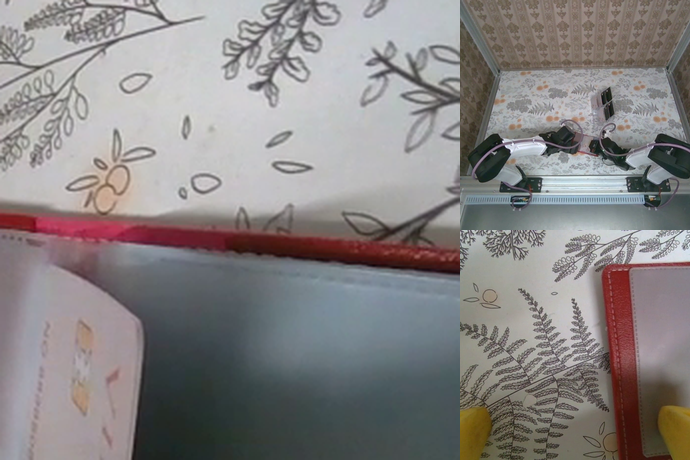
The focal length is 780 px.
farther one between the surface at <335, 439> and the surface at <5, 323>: the surface at <5, 323>
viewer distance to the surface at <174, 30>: 121mm
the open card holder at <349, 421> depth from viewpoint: 84mm
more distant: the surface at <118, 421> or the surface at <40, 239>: the surface at <40, 239>
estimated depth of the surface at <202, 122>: 115mm
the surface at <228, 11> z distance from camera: 115mm
